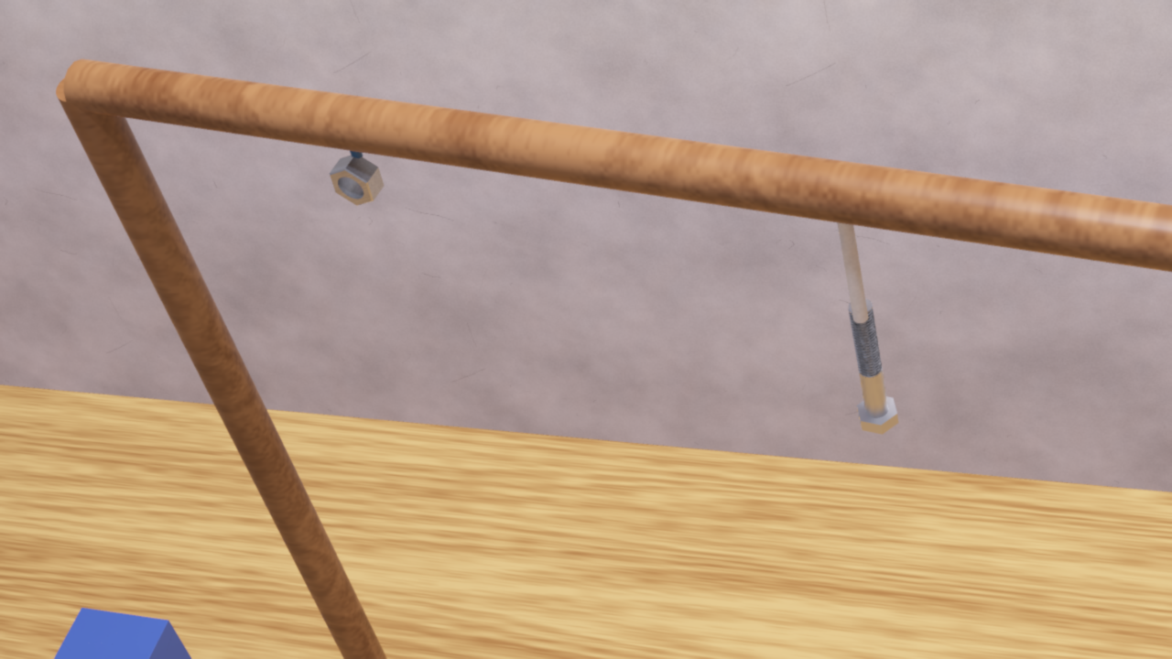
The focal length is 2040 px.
Q: Say the depth of the bolt @ (868, 357). [meters]
A: The camera is separated from the bolt @ (868, 357) by 0.416 m.
Q: Distance, the point at (635, 179) to the point at (79, 282) (meters)?
A: The segment joining the point at (635, 179) and the point at (79, 282) has a length of 0.887 m.
Q: Guess how far the nut @ (356, 179) is from the lens. [meters]
A: Measured from the camera, the nut @ (356, 179) is 0.433 m away.
Q: The point at (79, 282) — depth (meters)?
A: The estimated depth of the point at (79, 282) from the camera is 1.225 m.
Q: So how far away from us is the point at (152, 93) in this picture (meters)?
A: In camera coordinates, the point at (152, 93) has a depth of 0.443 m.
Q: Estimate the camera's range to the point at (795, 448). [meters]
A: The distance between the camera and the point at (795, 448) comes out to 1.148 m.
Q: Which sits further from the lens, the point at (89, 624) or the point at (1061, 342)?
A: Between the point at (1061, 342) and the point at (89, 624), the object deeper in the scene is the point at (1061, 342).
Q: Estimate the true distance between the nut @ (356, 179) and the bolt @ (868, 357). [meters]
A: Straight-line distance, the nut @ (356, 179) to the bolt @ (868, 357): 0.114 m.
